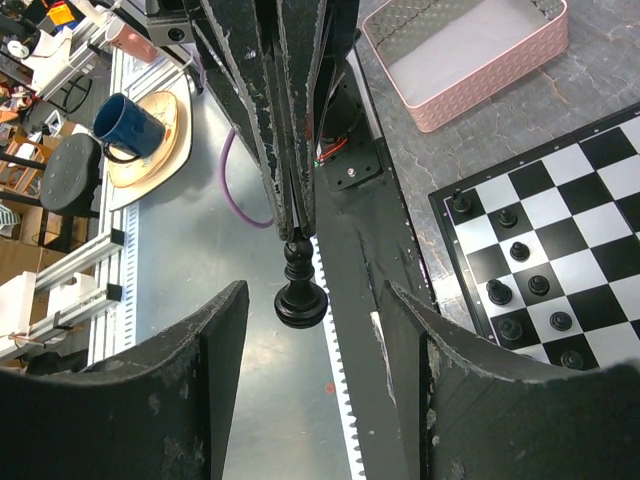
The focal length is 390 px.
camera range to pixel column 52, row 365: 81.8 centimeters
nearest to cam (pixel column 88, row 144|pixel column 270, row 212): Pixel column 270, row 212
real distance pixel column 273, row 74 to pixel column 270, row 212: 44.4 centimeters
